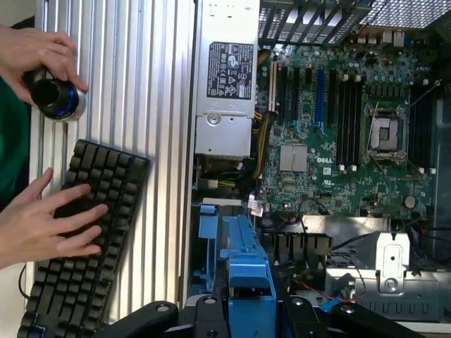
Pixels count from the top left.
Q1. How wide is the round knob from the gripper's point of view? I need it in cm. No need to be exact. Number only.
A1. 6

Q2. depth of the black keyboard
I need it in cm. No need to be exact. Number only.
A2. 45

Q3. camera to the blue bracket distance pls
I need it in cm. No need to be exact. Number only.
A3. 12

